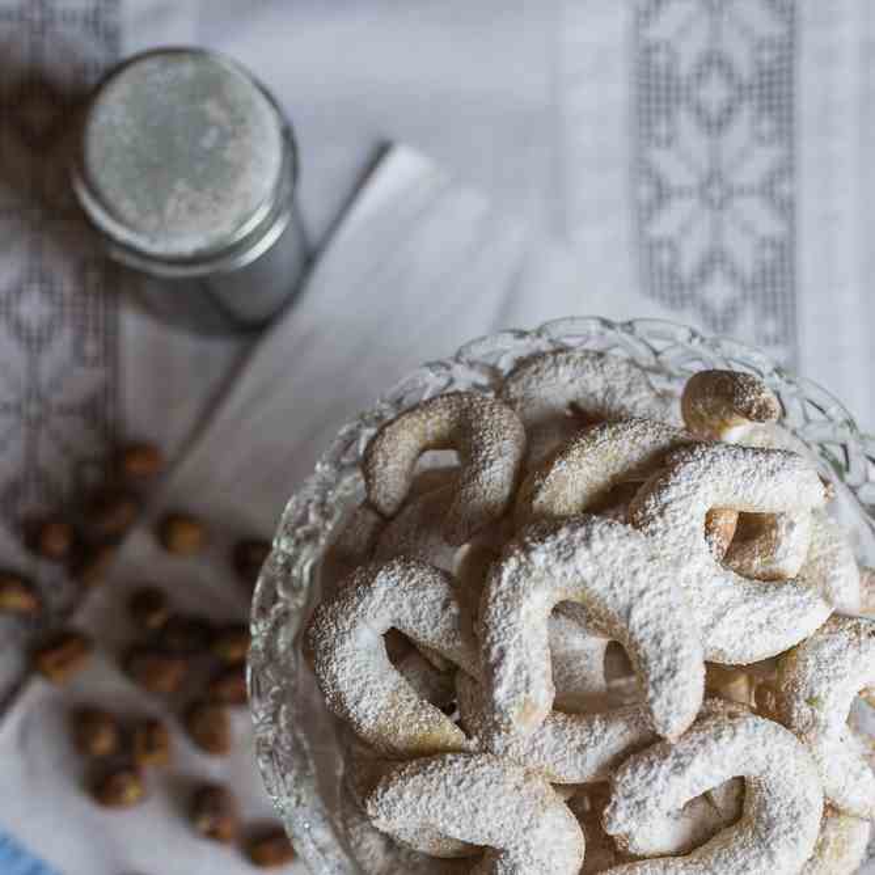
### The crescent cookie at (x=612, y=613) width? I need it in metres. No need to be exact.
0.05

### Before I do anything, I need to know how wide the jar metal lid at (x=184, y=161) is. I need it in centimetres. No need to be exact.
7

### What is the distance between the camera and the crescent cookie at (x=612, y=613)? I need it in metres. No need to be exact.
0.47

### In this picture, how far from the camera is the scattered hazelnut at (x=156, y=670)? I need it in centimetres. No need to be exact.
62

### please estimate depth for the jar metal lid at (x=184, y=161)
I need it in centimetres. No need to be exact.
58

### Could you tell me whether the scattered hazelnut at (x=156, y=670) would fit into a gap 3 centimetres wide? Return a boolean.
True

